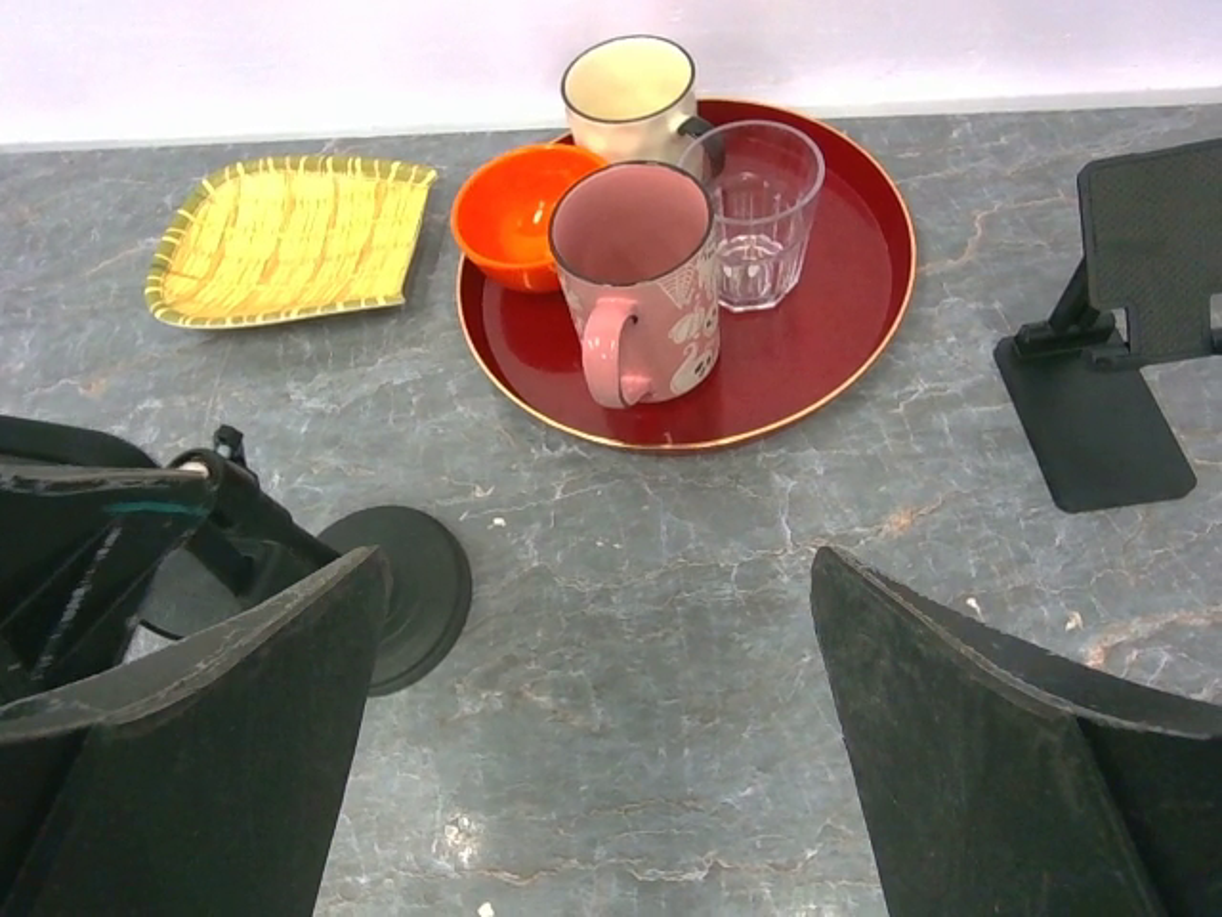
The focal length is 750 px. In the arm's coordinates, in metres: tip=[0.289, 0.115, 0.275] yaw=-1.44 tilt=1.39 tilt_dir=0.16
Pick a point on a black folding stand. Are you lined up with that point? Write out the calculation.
Black folding stand: pixel (1104, 447)
Going straight down, the gripper lands at: (692, 756)
Gap right in the image ~ 0.237 m
Gap up in the image ~ 0.148 m
Image right, in the arm's axes = (cos(yaw), sin(yaw)) = (cos(-1.44), sin(-1.44)) = (0.130, -0.991)
Image up, in the arm's axes = (-sin(yaw), cos(yaw)) = (0.991, 0.130)
Move = gap right * image right + gap up * image up = 0.237 * (0.130, -0.991) + 0.148 * (0.991, 0.130) = (0.177, -0.216) m
New position = tip + move = (0.289, 0.115) + (0.177, -0.216) = (0.466, -0.101) m
Distance to move = sqrt(0.177**2 + (-0.216)**2) = 0.279 m
Lined up (within 0.02 m)? 0.279 >= 0.02, so no
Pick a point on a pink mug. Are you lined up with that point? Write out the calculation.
Pink mug: pixel (634, 247)
Going straight down, the gripper lands at: (692, 756)
Gap right in the image ~ -0.009 m
Gap up in the image ~ 0.268 m
Image right, in the arm's axes = (cos(yaw), sin(yaw)) = (cos(-1.44), sin(-1.44)) = (0.130, -0.991)
Image up, in the arm's axes = (-sin(yaw), cos(yaw)) = (0.991, 0.130)
Move = gap right * image right + gap up * image up = -0.009 * (0.130, -0.991) + 0.268 * (0.991, 0.130) = (0.264, 0.044) m
New position = tip + move = (0.289, 0.115) + (0.264, 0.044) = (0.553, 0.159) m
Distance to move = sqrt(0.264**2 + 0.044**2) = 0.268 m
Lined up (within 0.02 m)? 0.268 >= 0.02, so no
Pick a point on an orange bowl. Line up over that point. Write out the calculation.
Orange bowl: pixel (506, 201)
Going straight down, the gripper lands at: (692, 756)
Gap right in the image ~ -0.100 m
Gap up in the image ~ 0.355 m
Image right, in the arm's axes = (cos(yaw), sin(yaw)) = (cos(-1.44), sin(-1.44)) = (0.130, -0.991)
Image up, in the arm's axes = (-sin(yaw), cos(yaw)) = (0.991, 0.130)
Move = gap right * image right + gap up * image up = -0.100 * (0.130, -0.991) + 0.355 * (0.991, 0.130) = (0.339, 0.145) m
New position = tip + move = (0.289, 0.115) + (0.339, 0.145) = (0.628, 0.260) m
Distance to move = sqrt(0.339**2 + 0.145**2) = 0.369 m
Lined up to begin with (within 0.02 m)? 0.369 >= 0.02, so no
